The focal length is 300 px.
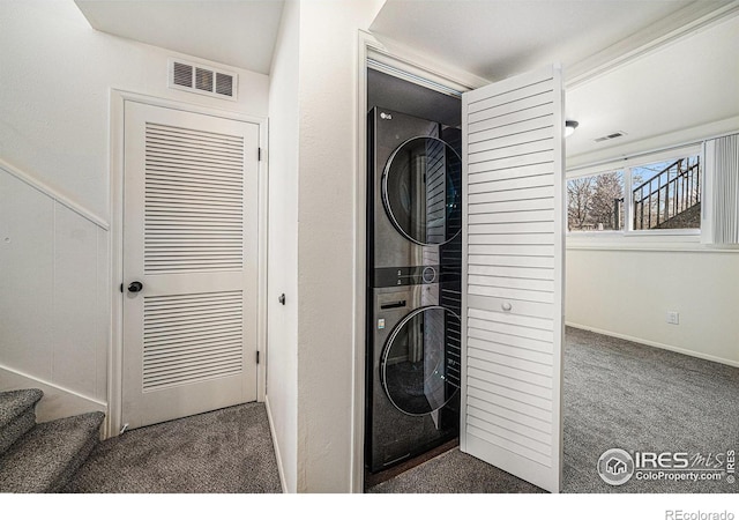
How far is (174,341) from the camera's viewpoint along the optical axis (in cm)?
190

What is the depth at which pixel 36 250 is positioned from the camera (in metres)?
1.55

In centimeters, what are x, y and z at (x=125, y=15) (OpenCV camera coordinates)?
(-126, -126, 154)

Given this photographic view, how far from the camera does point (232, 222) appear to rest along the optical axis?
6.67 ft

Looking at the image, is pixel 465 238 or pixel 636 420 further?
pixel 636 420

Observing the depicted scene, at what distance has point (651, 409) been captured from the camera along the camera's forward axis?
2068mm

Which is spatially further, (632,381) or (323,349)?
(632,381)

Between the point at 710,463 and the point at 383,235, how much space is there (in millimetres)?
2128

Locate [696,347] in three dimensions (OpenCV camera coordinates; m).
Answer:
(3.30, 0.88, 3.01)

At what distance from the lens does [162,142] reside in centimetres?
182

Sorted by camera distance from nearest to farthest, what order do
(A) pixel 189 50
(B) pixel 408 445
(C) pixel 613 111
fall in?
(B) pixel 408 445, (A) pixel 189 50, (C) pixel 613 111

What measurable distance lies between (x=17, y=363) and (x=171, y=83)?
174 cm

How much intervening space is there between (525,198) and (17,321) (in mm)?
2589

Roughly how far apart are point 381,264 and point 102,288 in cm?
161

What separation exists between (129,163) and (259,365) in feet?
4.94

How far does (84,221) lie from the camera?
1.65 m

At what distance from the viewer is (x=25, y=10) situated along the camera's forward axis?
152cm

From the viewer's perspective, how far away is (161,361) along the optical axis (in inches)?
73.4

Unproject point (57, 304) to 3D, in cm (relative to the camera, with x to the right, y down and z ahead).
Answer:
(-168, 24, 161)

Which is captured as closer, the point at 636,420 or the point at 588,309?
the point at 636,420

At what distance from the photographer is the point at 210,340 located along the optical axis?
200 cm

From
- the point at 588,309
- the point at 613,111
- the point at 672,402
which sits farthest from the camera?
the point at 588,309

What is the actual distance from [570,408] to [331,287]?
2.01 metres
